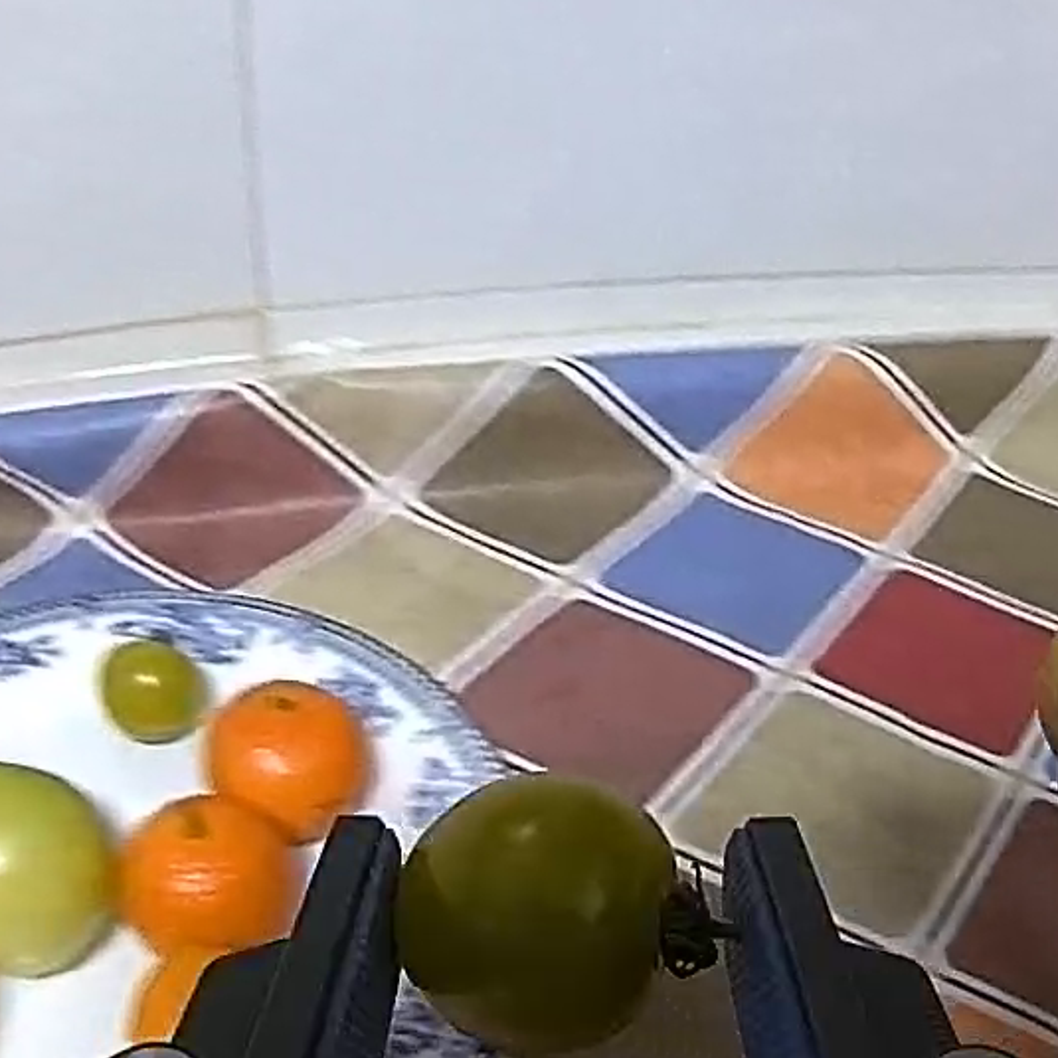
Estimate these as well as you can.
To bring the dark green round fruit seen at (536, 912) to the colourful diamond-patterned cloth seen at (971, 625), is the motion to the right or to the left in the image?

Right

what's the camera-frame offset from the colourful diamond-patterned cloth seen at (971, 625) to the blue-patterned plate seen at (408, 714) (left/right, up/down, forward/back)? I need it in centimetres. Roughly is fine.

Left: 17 cm, down: 2 cm, back: 6 cm

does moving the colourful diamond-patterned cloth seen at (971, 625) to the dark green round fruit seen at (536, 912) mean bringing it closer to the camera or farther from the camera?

Closer

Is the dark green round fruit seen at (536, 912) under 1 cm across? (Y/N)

N

